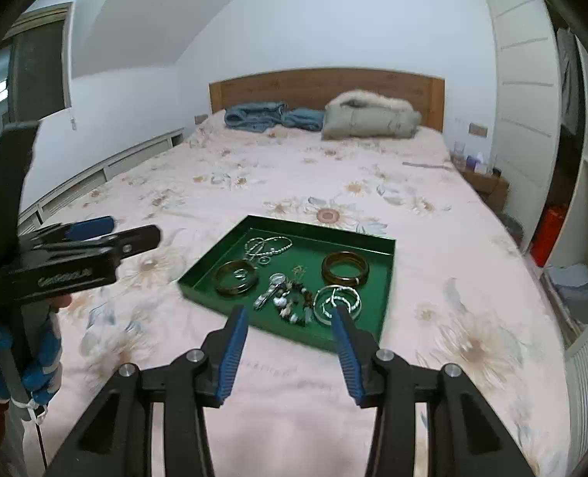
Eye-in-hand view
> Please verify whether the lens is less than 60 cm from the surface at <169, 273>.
yes
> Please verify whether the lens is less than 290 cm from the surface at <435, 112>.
yes
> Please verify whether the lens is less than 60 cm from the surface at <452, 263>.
yes
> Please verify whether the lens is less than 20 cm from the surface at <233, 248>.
no
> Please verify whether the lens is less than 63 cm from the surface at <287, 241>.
yes
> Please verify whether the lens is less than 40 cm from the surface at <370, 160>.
no
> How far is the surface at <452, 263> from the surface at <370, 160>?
66.5 cm
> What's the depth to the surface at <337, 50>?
128.8 cm
